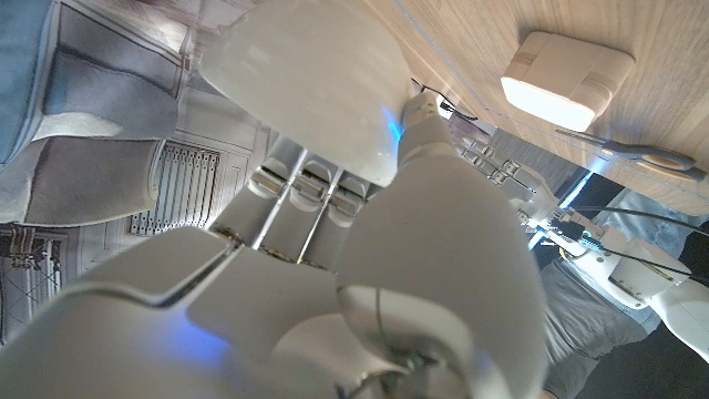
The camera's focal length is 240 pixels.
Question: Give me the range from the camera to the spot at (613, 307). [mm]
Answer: Approximately 952 mm.

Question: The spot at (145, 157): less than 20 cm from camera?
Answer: No

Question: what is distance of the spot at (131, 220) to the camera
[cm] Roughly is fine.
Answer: 49 cm from the camera.

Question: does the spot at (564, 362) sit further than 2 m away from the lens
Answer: No

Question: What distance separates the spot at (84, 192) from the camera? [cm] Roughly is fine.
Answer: Close to 46 cm.

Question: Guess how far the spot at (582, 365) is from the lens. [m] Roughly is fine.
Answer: 1.03 m from the camera.

